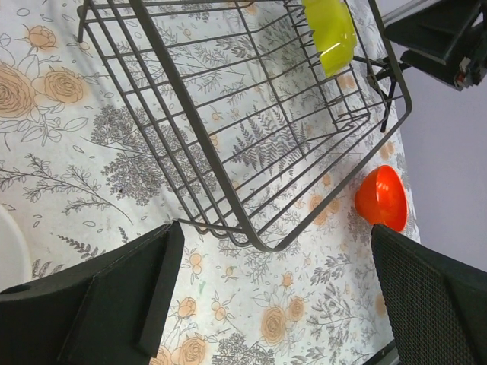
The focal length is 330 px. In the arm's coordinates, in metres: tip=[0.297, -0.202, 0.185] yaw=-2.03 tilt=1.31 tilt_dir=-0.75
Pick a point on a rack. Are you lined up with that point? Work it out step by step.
Rack: at (298, 121)
Spot straight below the gripper: (118, 253)
Gap right in the image ≈ 0.223 m
Gap up in the image ≈ 0.210 m
Image right, in the arm's axes = (cos(yaw), sin(yaw)) = (cos(-2.03), sin(-2.03)) = (-0.443, -0.896)
Image up, in the arm's axes = (-sin(yaw), cos(yaw)) = (0.896, -0.443)
Move = gap right × image right + gap up × image up = 0.223 × (-0.443, -0.896) + 0.210 × (0.896, -0.443) = (0.089, -0.293) m
New position = tip + move = (0.297, -0.202) + (0.089, -0.293) = (0.386, -0.495) m
Distance to move = √(0.089² + (-0.293)²) = 0.306 m
Lined up (within 0.02 m)? 0.306 ≥ 0.02, so no
